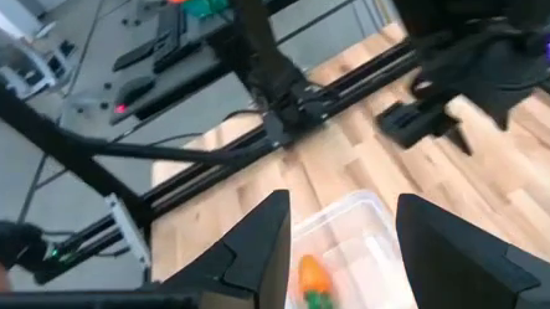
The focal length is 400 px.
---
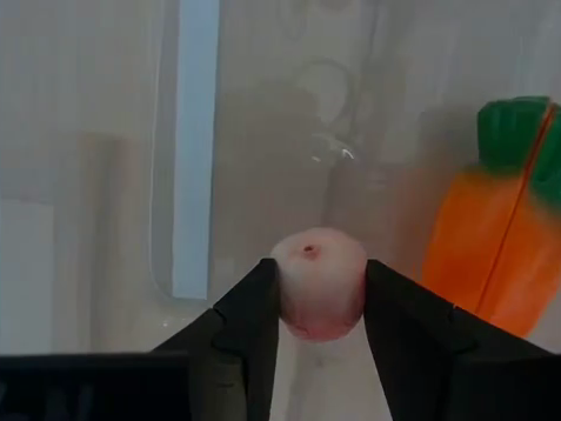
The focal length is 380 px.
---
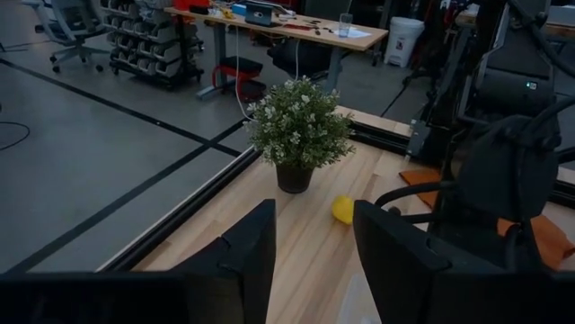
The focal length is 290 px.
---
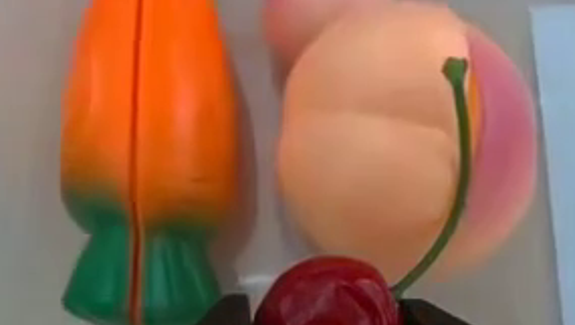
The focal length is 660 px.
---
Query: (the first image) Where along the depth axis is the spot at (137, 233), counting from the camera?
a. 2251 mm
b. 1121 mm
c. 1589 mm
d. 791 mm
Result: d.
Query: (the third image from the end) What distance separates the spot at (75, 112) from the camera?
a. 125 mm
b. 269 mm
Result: a.
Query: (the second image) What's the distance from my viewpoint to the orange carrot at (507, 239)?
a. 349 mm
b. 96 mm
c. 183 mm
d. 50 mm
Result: b.
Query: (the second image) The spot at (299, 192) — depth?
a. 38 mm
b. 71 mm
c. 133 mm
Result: c.
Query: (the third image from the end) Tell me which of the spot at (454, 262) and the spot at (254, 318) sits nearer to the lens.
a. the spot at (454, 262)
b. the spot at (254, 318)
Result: b.
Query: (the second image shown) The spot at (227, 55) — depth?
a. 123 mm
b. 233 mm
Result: a.
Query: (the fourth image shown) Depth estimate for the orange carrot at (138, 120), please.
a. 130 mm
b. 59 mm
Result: a.
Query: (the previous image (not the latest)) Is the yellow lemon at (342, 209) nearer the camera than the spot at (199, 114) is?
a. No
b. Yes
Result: b.
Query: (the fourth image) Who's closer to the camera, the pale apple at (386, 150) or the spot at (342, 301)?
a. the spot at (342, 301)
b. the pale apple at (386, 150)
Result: a.
